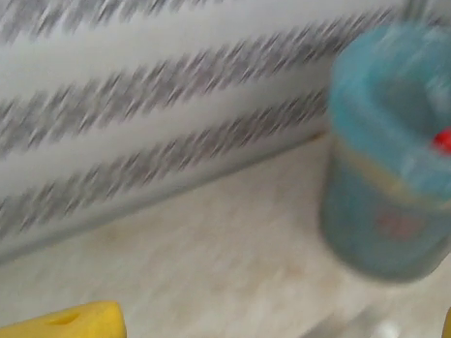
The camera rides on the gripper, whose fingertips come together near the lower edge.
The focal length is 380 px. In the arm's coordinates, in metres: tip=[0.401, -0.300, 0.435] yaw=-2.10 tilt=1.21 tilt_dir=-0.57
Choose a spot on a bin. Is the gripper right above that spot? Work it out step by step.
Bin: pixel (384, 229)
Going straight down, the gripper lands: below the image
Offset right in the image ≈ 0.155 m
Offset up in the image ≈ 0.239 m
Image right, in the arm's axes = (cos(yaw), sin(yaw)) = (cos(-2.10), sin(-2.10)) = (-0.505, -0.863)
Image up, in the arm's axes = (-sin(yaw), cos(yaw)) = (0.863, -0.505)
Move = offset right · image right + offset up · image up = 0.155 · (-0.505, -0.863) + 0.239 · (0.863, -0.505) = (0.128, -0.254) m
New position = tip + move = (0.401, -0.300) + (0.128, -0.254) = (0.529, -0.554) m
Length of the move = √(0.128² + (-0.254)²) = 0.284 m
Lined up (within 0.02 m)? 0.284 ≥ 0.02, so no
